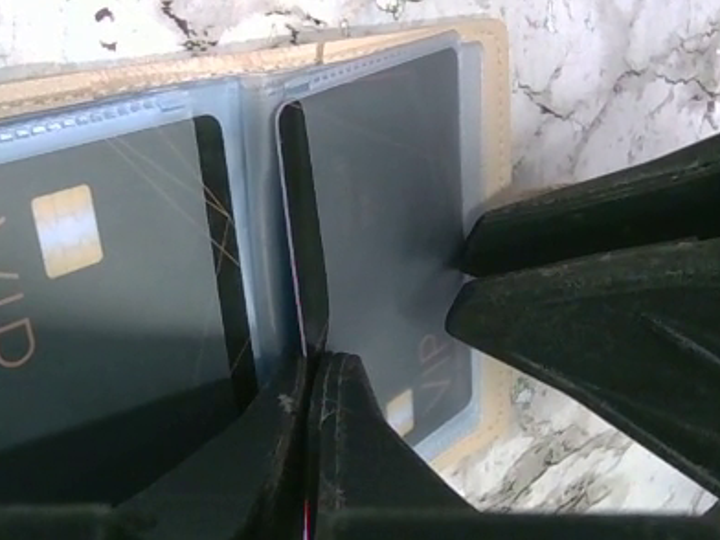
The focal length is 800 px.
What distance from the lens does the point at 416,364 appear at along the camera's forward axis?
17.3cm

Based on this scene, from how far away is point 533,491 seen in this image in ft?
0.79

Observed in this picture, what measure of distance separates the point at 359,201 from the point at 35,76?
62 mm

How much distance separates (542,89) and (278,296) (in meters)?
0.10

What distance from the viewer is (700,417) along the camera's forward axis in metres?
0.16

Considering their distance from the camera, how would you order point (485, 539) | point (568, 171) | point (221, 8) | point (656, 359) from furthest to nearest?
point (568, 171)
point (656, 359)
point (221, 8)
point (485, 539)

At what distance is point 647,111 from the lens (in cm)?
24.3

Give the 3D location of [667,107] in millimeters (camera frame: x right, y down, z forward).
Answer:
(98, -52, 253)

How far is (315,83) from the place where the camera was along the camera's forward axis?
5.41 inches

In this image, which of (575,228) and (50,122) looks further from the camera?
(575,228)

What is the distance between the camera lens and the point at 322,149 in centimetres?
14.0

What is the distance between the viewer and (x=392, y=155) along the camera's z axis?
0.510 feet

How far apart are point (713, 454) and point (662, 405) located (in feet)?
0.04

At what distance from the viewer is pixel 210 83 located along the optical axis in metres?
0.12

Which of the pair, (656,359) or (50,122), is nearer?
(50,122)

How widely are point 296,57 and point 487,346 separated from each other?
0.07m

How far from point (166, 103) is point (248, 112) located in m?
0.02

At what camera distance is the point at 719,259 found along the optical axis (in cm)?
13.6

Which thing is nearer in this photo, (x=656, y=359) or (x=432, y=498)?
(x=432, y=498)

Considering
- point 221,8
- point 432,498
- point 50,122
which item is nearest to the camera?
point 432,498

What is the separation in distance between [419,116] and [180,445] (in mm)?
79

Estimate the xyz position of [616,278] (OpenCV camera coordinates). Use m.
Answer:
(0.046, 0.001, 0.143)

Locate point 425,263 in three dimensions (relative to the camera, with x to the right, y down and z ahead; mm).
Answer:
(14, -1, 168)
